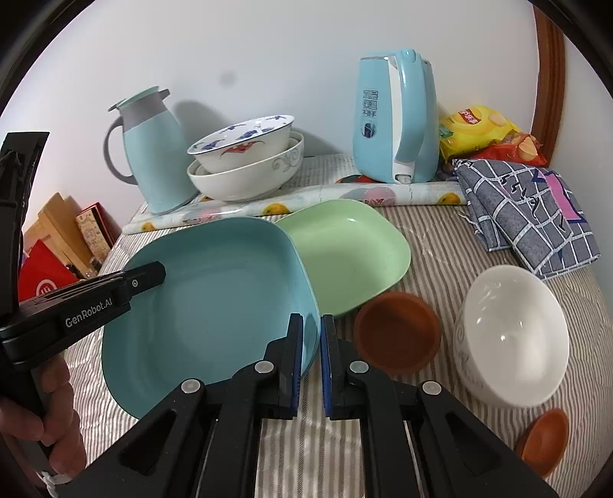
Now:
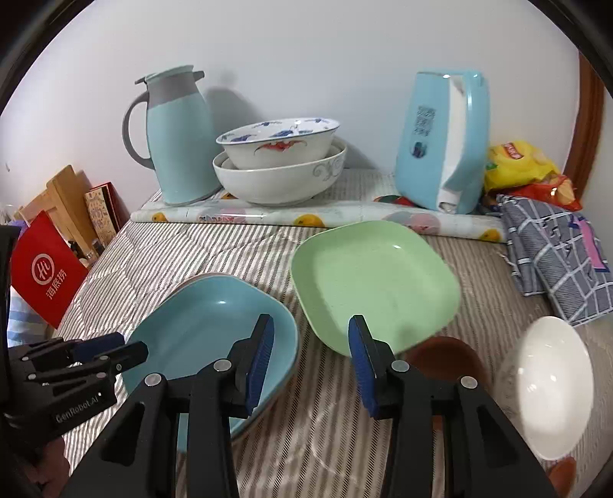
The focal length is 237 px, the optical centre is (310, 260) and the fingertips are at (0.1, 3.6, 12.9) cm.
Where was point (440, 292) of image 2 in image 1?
[395, 254]
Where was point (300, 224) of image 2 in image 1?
[268, 213]
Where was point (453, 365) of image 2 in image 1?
[408, 316]
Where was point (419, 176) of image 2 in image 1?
[373, 154]
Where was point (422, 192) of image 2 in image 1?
[377, 168]
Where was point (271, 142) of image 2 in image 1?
[233, 146]
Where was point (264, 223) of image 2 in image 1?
[238, 217]
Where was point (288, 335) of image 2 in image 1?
[266, 312]
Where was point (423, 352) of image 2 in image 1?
[379, 305]
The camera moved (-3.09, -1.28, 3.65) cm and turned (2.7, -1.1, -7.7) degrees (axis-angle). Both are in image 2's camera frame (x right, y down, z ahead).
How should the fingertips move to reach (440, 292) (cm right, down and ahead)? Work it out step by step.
In image 1: (395, 254)
Lens distortion: too large to triangulate
Depth by eye ≈ 19.9 cm
Right of the camera ≈ 12.4 cm
Down from the camera ≈ 3.0 cm
From the fingertips = (right, down, depth) - fingertips = (12.4, 3.0, 19.9) - (0.1, 3.6, 12.9) = (12.3, -0.6, 7.0) cm
If I closed now, would that point be between the fingertips? no
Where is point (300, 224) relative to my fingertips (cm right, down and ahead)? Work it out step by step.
In image 1: (268, 213)
Lens distortion: small
With the camera's turn undone = (268, 213) rotated by (-2.7, 1.1, 7.7) degrees = (279, 220)
Shift in x = 279 - 300 = -21 px
Pixels from centre = 279 - 310 = -31 px
Depth = (focal length × move right - pixels from centre × move ahead) / shift = (237 × (-3.09) - (-31) × 3.65) / (-21) = (-732.33 - (-113.15)) / (-21) = -619.18 / (-21) = 29.5 cm
Right of the camera = (x - centre x) × depth / focal length = (300 - 310) × 29.5 / 237 = -1.2 cm
Down from the camera = (y - centre y) × depth / focal length = (224 - 260) × 29.5 / 237 = -4.5 cm
From the fingertips = (right, down, depth) - fingertips = (-1.2, -4.5, 29.5) - (0.1, 3.6, 12.9) = (-1.3, -8.1, 16.6) cm
If I closed now, would that point be between the fingertips? no
